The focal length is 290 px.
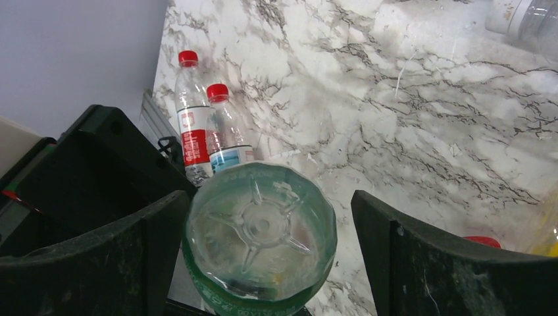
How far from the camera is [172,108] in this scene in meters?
0.620

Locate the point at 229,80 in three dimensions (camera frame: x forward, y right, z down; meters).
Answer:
(0.458, -0.082, -0.127)

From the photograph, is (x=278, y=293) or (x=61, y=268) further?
(x=278, y=293)

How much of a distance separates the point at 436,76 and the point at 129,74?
668 mm

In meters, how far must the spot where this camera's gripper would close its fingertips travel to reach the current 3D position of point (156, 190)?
0.072

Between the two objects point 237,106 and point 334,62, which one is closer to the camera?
point 334,62

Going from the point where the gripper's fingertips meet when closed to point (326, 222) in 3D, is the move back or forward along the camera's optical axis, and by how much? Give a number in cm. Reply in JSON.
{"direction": "back", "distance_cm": 3.3}

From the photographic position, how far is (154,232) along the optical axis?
10.8 cm

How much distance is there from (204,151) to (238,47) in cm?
16.9

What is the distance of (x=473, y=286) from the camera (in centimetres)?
5.7

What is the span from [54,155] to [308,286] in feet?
0.441

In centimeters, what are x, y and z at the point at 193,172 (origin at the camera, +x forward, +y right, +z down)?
(46.3, -14.2, 2.1)

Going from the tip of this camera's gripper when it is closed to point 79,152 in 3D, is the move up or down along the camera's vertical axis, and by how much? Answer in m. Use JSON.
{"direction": "up", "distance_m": 0.022}

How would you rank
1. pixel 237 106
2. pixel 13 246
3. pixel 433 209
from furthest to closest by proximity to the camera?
1. pixel 237 106
2. pixel 433 209
3. pixel 13 246

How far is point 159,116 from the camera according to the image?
67.2 centimetres

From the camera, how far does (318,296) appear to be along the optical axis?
14.31 inches

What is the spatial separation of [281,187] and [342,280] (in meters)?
0.258

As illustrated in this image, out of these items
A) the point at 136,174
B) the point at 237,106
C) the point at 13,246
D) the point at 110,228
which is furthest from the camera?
the point at 237,106

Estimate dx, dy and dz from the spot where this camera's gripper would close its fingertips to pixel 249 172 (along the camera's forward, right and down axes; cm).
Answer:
(-2.4, -0.7, -1.3)

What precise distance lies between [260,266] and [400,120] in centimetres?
21.8

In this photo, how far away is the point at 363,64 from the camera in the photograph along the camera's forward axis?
29.0cm

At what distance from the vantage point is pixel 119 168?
6.39 inches

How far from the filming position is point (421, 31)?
24.7cm

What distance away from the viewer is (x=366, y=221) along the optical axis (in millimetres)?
125

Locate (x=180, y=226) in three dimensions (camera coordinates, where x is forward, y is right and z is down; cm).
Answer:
(13.6, -4.8, 3.2)

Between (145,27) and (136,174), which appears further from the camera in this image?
(145,27)

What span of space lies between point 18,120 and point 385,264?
0.780 m
